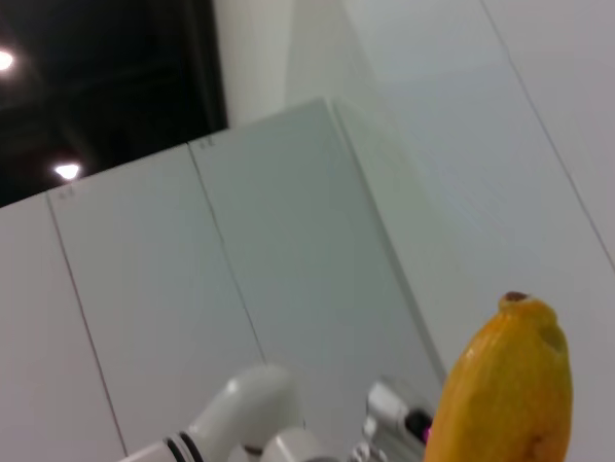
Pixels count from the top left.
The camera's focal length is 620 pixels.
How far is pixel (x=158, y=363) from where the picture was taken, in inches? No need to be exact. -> Around 57 inches.
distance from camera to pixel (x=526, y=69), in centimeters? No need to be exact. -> The camera is 67 centimeters from pixel (x=526, y=69).
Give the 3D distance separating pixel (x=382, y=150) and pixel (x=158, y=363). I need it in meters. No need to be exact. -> Looks like 0.70 meters.
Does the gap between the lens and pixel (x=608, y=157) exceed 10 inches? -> yes
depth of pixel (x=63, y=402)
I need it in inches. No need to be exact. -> Close to 57 inches.
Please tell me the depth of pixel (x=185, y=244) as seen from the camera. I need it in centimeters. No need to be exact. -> That's 147 centimeters.
